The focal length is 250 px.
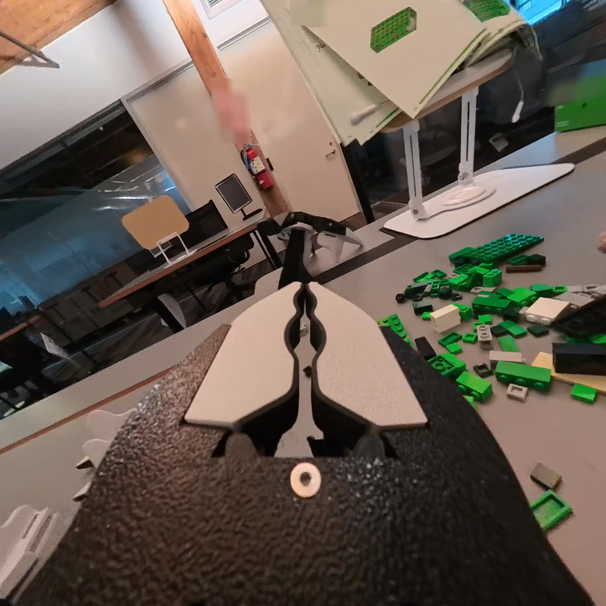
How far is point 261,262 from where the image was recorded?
3931mm

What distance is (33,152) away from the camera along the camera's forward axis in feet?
10.056

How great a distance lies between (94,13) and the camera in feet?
8.583

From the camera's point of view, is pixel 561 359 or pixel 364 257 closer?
pixel 561 359

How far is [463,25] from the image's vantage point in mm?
247

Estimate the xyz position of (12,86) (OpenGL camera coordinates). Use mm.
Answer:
(-3174, 2371, -2777)

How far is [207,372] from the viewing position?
0.076 meters

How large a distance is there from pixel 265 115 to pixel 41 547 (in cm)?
393.2

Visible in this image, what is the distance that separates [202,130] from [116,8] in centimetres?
124.3

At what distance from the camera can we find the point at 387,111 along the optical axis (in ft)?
0.917

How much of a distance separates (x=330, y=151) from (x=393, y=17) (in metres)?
3.686

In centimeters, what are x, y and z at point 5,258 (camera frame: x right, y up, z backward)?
(-426.0, 63.5, -364.1)

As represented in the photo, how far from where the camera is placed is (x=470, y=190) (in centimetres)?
41.8

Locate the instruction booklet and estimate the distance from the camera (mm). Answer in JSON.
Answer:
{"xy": [393, 49], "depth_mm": 252}

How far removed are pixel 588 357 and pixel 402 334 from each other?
0.341 ft

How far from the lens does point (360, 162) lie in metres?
3.675

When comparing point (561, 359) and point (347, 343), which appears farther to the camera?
point (561, 359)

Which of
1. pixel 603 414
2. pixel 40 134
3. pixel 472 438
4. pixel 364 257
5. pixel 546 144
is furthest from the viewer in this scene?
pixel 40 134
